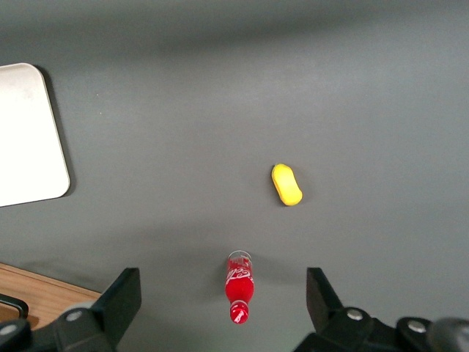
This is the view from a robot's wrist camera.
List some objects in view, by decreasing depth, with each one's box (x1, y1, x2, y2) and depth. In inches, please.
1. white tray: [0, 63, 70, 206]; 22.5 in
2. yellow toy: [272, 164, 303, 206]; 21.2 in
3. red soda bottle: [225, 250, 254, 324]; 19.3 in

